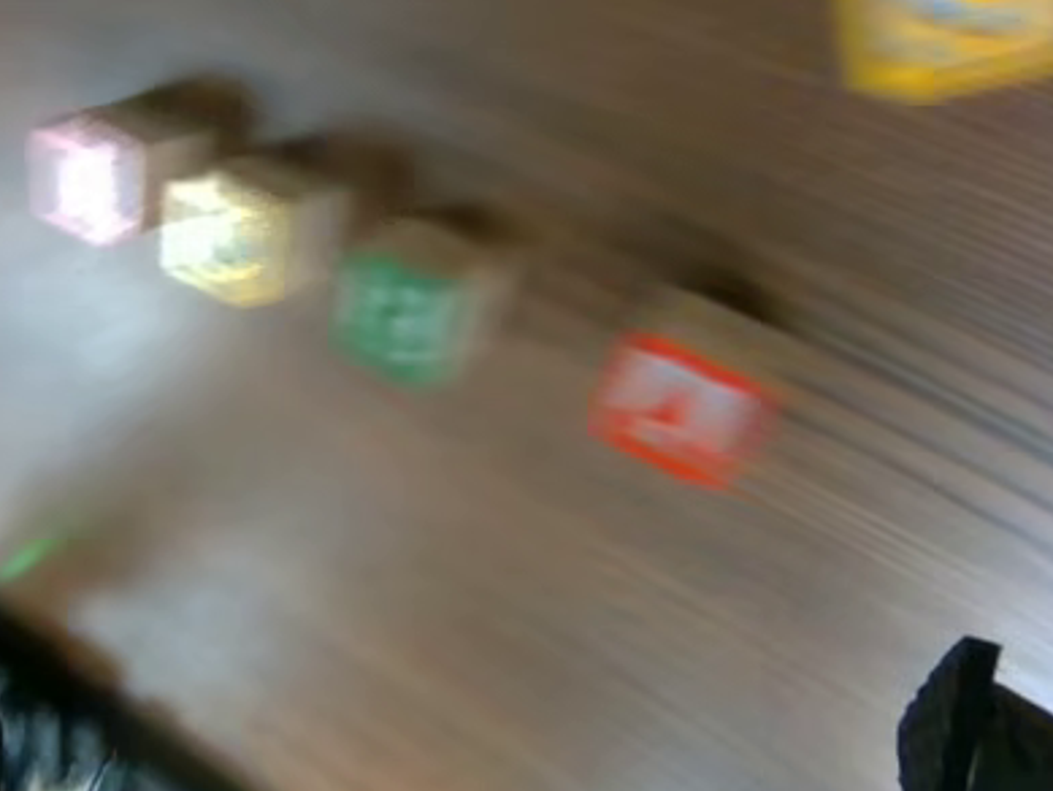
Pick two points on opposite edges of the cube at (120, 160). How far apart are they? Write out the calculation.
Actual size ≈ 3.9 cm
Edges: (107, 108), (138, 231)
Size in pixels = √((138 - 107)² + (231 - 108)²) = 127 px
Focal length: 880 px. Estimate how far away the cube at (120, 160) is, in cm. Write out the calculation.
Depth = focal length · actual size / size in pixels = 880 · 3.9 / 127 = 27.0 cm
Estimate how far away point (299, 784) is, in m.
0.41
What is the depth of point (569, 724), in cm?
30.3
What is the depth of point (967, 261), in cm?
18.4
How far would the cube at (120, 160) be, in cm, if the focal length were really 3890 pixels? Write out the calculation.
Depth = focal length · actual size / size in pixels = 3890 · 3.9 / 127 = 119.5 cm
